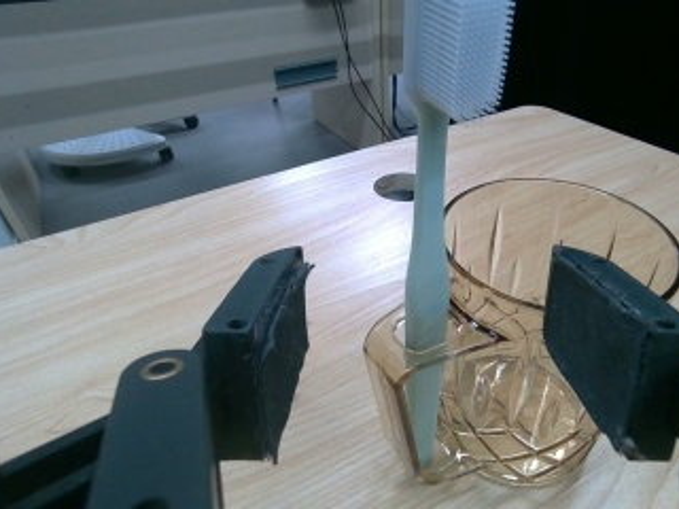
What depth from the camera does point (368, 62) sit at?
158.1 cm

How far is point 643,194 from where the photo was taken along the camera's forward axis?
0.347m

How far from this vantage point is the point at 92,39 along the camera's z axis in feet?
4.050

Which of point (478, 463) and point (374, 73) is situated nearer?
point (478, 463)

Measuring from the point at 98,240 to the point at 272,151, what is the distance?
1.716 meters

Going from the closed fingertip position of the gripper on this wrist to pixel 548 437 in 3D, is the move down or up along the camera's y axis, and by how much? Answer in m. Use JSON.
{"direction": "down", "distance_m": 0.056}

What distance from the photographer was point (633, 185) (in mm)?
360

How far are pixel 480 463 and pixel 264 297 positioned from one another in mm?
135

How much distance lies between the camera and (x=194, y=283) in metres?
0.302

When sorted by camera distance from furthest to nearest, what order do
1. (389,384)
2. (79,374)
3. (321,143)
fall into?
(321,143) → (79,374) → (389,384)

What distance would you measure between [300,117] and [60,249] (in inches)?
82.51

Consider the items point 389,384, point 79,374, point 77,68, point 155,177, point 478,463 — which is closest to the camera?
point 389,384

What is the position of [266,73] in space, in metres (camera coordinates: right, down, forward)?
(-0.226, -0.571, 1.469)

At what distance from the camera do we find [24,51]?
46.89 inches

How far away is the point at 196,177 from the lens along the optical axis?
186.6 cm

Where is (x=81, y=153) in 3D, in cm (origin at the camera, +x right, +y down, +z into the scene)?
(-100.2, -39.5, 188.2)

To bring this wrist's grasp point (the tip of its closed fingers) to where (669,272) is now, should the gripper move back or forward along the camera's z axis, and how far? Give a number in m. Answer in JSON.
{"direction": "forward", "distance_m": 0.023}

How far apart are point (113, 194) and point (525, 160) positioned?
1720 mm

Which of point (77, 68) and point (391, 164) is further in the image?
point (77, 68)

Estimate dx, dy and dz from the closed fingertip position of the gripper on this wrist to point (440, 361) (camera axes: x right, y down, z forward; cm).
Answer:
(1.1, 2.4, 2.1)

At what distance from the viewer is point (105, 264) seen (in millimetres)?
327

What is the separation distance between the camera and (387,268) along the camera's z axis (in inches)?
11.74

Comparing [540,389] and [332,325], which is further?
[332,325]

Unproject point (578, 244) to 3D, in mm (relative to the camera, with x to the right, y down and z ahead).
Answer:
(97, -4, 179)

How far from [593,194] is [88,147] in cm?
210.3

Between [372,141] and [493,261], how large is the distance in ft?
5.359

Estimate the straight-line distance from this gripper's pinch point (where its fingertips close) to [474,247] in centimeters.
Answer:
8.3
